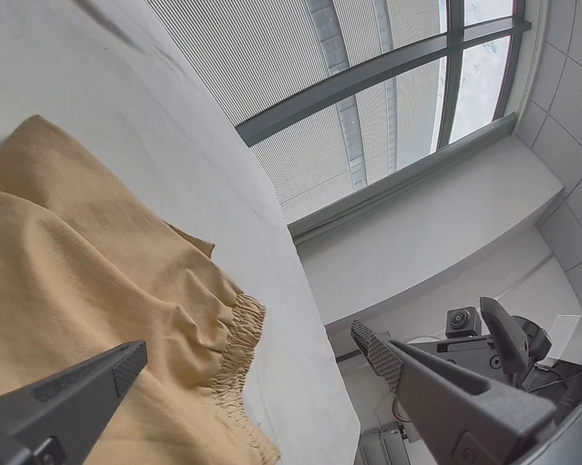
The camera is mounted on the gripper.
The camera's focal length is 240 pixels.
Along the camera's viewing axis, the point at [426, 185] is 197.6 centimeters out.
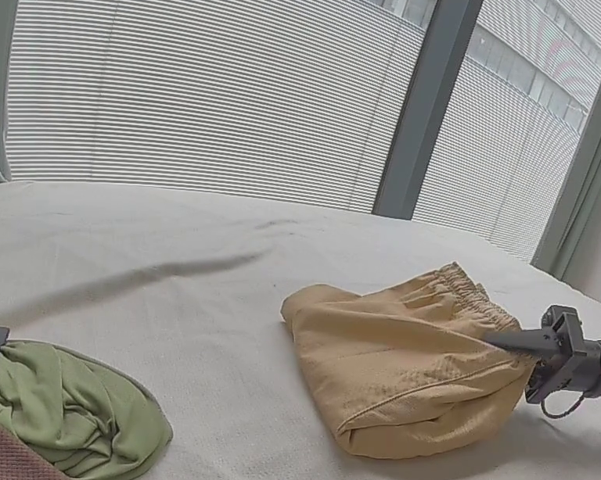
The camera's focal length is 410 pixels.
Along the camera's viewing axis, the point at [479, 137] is 161.2 centimeters out.
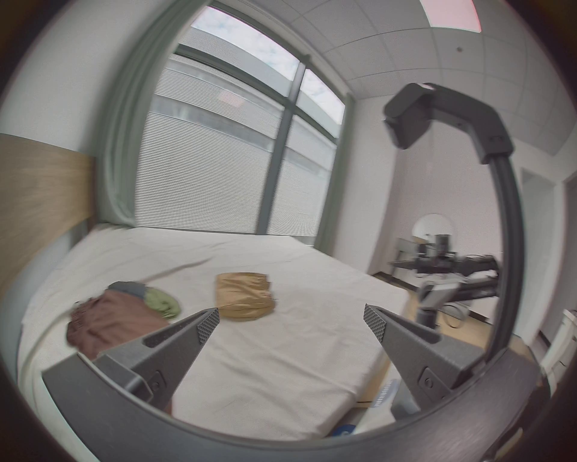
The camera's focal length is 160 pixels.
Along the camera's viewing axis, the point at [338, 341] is 46.0 centimeters out.
